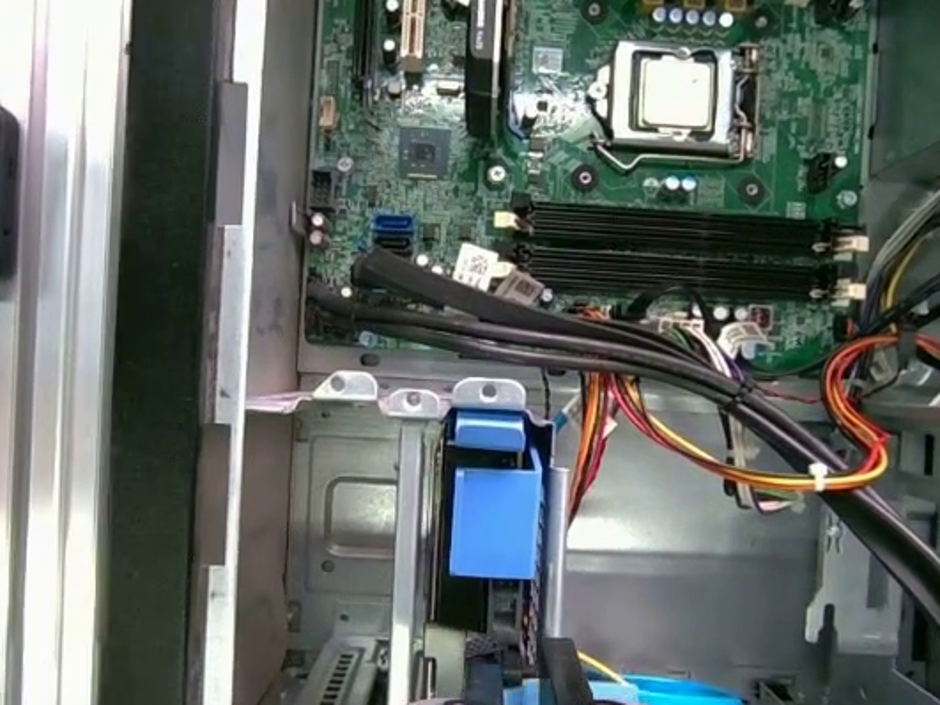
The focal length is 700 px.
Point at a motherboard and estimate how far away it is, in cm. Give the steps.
Location: (563, 131)
Opposite edges: (315, 129), (863, 165)
Span in pixels = sqrt((863 - 315)**2 + (165 - 129)**2) = 549 px
Actual span ~ 24.5 cm
Distance = focal length * actual span / span in pixels = 700 * 24.5 / 549 = 31.2 cm
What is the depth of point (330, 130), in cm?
30.2
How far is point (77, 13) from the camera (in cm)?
32.1
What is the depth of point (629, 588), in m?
0.327
